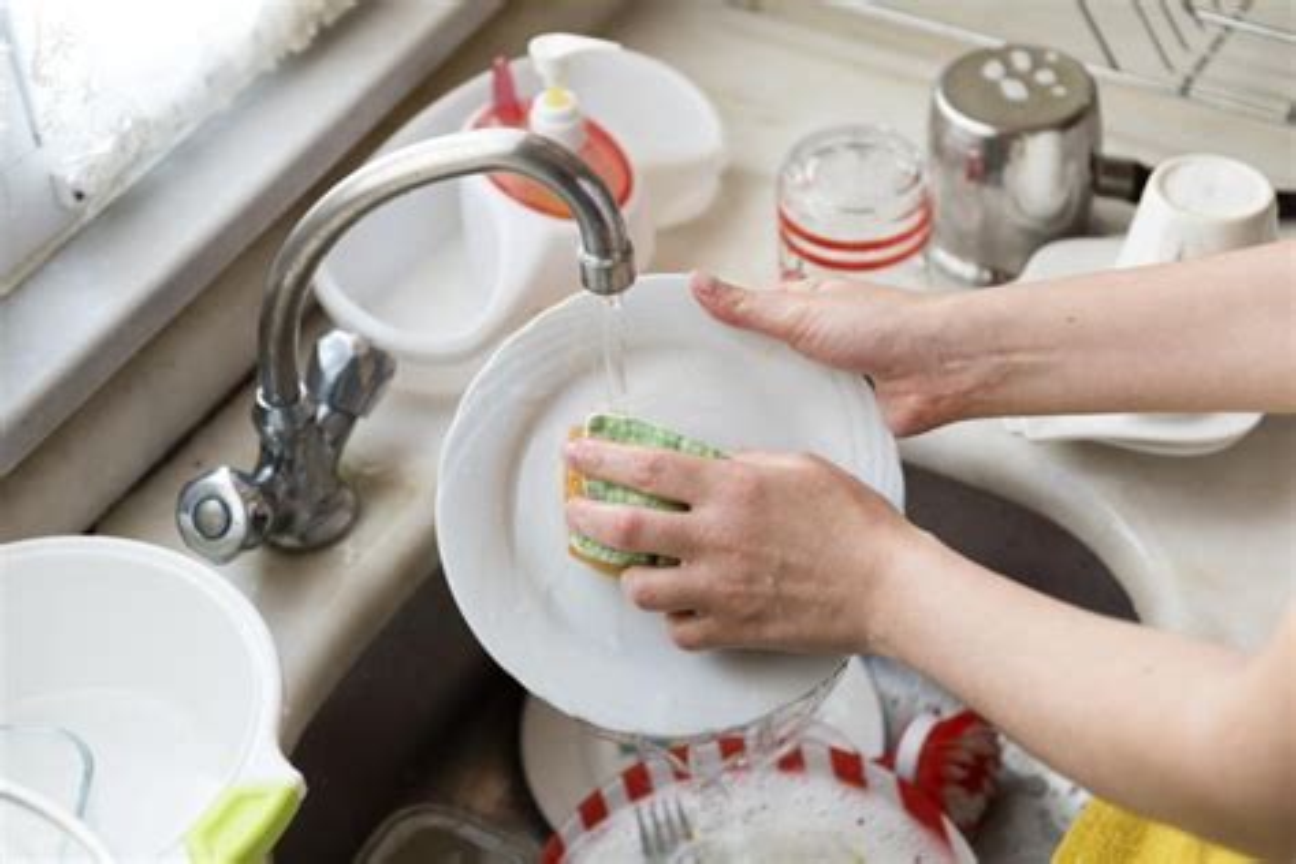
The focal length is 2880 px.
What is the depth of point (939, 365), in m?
1.49
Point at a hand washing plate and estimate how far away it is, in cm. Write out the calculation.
Location: (531, 529)
Edges: (553, 704), (701, 310)
Apparent size = √((701 − 553)² + (704 − 310)²) = 421 px
Actual size ≈ 21.2 cm
Depth = focal length × actual size / apparent size = 2880 × 21.2 / 421 = 145.0 cm
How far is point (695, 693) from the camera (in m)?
1.41
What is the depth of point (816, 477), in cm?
138.8
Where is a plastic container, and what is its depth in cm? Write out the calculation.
Location: (501, 241)
Edges: (348, 329), (704, 94)
Apparent size = √((704 − 348)² + (329 − 94)²) = 427 px
Actual size ≈ 25.1 cm
Depth = focal length × actual size / apparent size = 2880 × 25.1 / 427 = 169.3 cm
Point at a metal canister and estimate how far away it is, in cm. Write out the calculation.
Location: (1010, 159)
Edges: (977, 282), (1037, 47)
Apparent size = √((1037 − 977)² + (282 − 47)²) = 243 px
Actual size ≈ 14.0 cm
Depth = focal length × actual size / apparent size = 2880 × 14.0 / 243 = 165.9 cm
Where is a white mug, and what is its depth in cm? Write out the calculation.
Location: (1198, 211)
Edges: (1127, 236), (1272, 187)
Apparent size = √((1272 − 1127)² + (236 − 187)²) = 153 px
Actual size ≈ 8.4 cm
Depth = focal length × actual size / apparent size = 2880 × 8.4 / 153 = 158.1 cm
